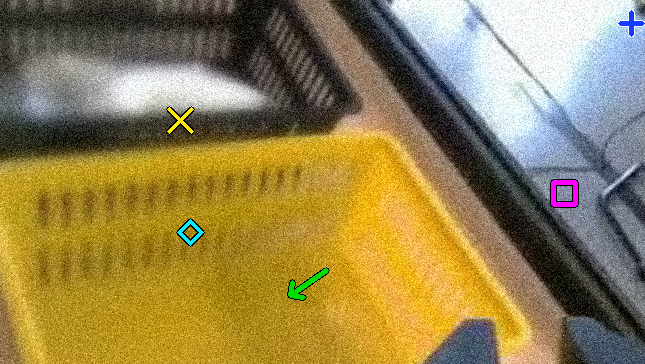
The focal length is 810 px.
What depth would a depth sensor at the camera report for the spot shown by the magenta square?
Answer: 1888 millimeters
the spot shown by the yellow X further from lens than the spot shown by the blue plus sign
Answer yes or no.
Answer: no
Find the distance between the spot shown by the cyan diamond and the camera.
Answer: 316 millimeters
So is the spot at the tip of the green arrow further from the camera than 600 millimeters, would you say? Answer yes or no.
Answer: no
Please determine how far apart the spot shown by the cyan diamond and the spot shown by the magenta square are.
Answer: 1695 millimeters
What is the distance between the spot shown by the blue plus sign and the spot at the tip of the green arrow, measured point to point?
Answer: 2730 millimeters
